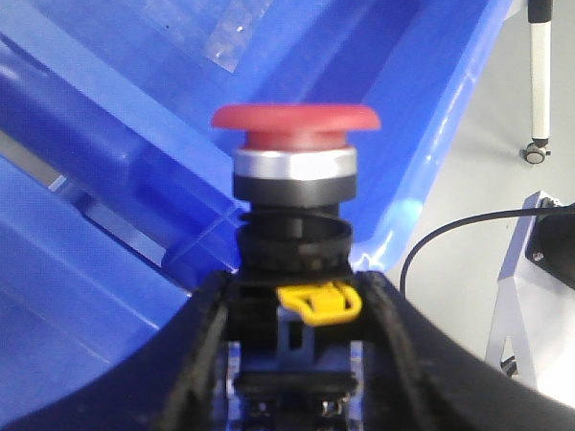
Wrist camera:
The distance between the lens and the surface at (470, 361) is 0.08m.
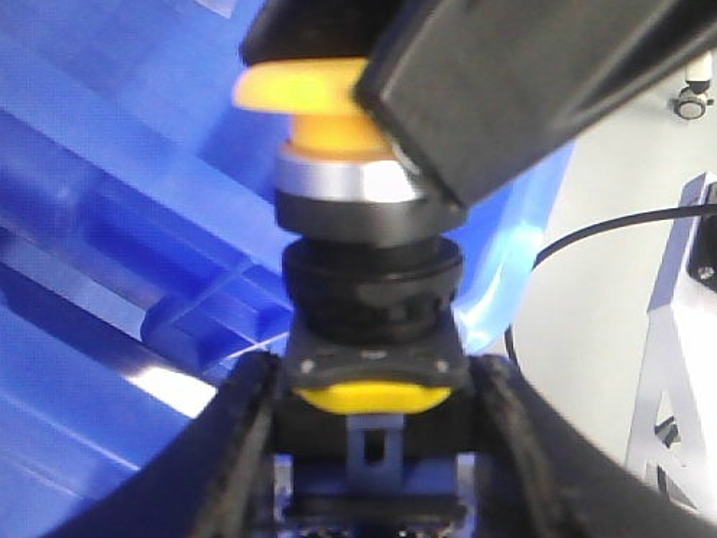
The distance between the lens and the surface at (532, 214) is 0.21m.
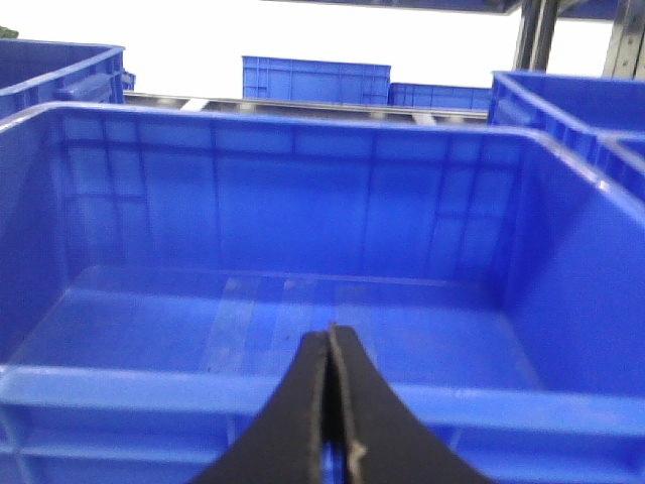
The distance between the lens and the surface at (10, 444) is 0.16m.
